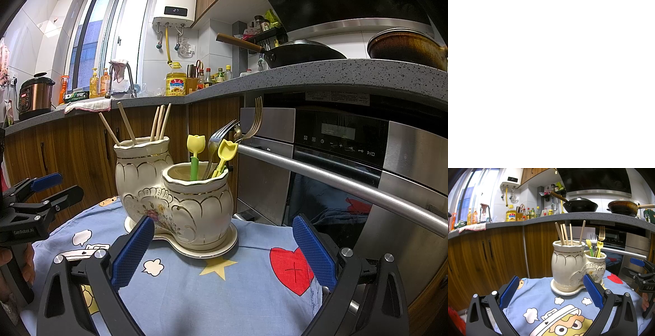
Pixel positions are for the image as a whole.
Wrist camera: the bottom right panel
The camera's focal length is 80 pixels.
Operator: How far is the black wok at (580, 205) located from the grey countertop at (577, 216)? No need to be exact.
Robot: 0.27 metres.
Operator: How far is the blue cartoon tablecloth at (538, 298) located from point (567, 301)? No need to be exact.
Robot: 0.08 metres.
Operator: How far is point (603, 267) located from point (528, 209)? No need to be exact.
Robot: 1.12 metres.
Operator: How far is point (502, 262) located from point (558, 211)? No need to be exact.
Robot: 1.00 metres.
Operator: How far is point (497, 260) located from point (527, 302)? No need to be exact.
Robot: 0.60 metres.
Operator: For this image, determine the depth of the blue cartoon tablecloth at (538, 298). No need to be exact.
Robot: 0.20 metres.
